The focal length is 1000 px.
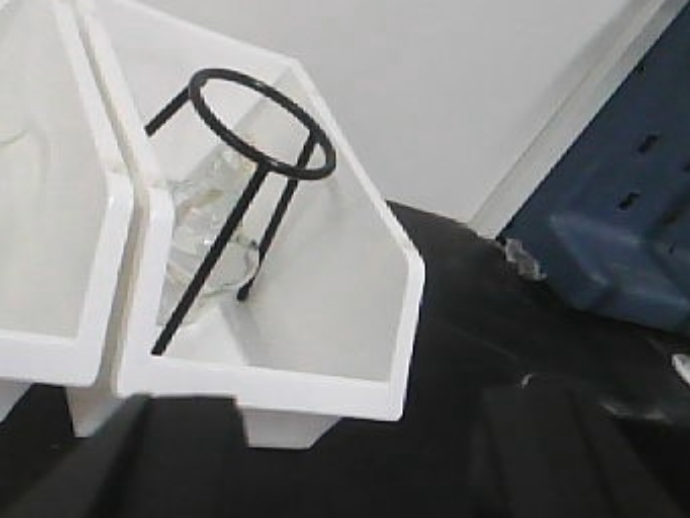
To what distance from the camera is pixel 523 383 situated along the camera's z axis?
70.3 cm

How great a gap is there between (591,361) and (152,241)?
495 mm

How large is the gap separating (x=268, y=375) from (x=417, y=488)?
15.1cm

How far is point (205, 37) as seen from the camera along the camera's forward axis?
56.3 cm

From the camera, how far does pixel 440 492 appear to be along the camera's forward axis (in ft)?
1.813

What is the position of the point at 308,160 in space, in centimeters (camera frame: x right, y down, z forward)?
(-2.1, -5.4, 55.2)

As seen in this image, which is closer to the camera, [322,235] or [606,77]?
[322,235]

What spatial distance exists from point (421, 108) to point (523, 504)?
2.226ft

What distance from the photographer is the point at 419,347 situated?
66.2 cm

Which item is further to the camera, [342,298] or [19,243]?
[342,298]

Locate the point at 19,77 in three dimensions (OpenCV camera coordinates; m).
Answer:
(-0.152, -0.084, 0.463)

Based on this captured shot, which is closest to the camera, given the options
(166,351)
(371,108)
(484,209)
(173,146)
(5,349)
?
(5,349)

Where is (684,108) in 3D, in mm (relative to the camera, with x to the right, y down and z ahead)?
(284, -126, 823)

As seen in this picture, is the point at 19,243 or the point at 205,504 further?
the point at 19,243

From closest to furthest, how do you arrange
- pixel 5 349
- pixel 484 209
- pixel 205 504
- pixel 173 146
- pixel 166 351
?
pixel 205 504 → pixel 5 349 → pixel 166 351 → pixel 173 146 → pixel 484 209

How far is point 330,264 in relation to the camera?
521 millimetres

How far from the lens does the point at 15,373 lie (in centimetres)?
36.8

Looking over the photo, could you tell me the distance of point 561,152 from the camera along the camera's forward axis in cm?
82.7

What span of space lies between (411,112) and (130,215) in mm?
405

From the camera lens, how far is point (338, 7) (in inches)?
26.10

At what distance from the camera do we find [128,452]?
4.06 inches

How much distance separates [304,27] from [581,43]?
0.781 feet

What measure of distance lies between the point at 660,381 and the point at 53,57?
589 mm
